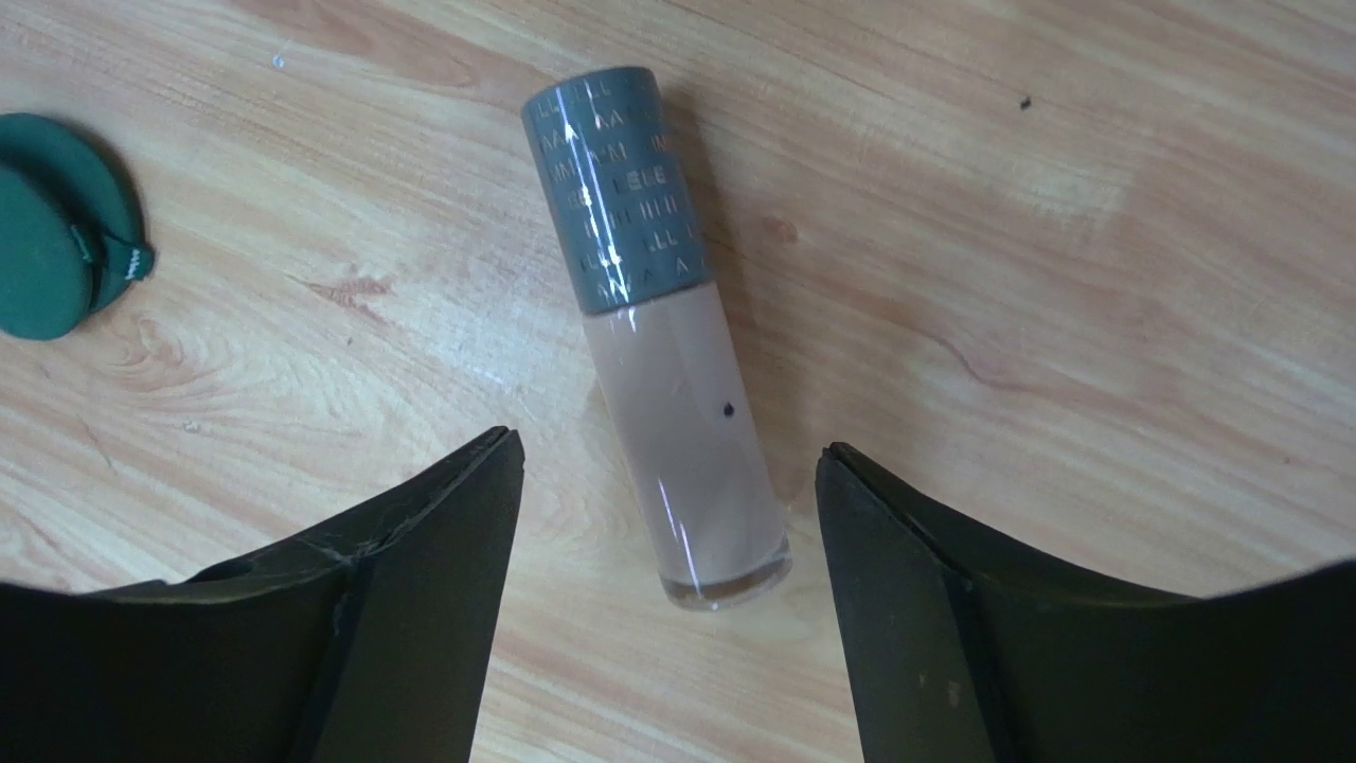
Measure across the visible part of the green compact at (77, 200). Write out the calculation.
Actual size: about 5.2 cm
Edges: (77, 127), (77, 325)
Size in the image = 325 - 127 = 198 px
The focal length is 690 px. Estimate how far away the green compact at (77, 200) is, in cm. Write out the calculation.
Depth = focal length * actual size / size in the image = 690 * 5.2 / 198 = 18.1 cm
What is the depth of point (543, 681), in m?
0.196
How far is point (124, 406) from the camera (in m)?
0.198
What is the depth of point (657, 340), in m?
0.142
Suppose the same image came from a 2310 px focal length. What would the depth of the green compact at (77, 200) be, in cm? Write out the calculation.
Depth = focal length * actual size / size in the image = 2310 * 5.2 / 198 = 60.7 cm
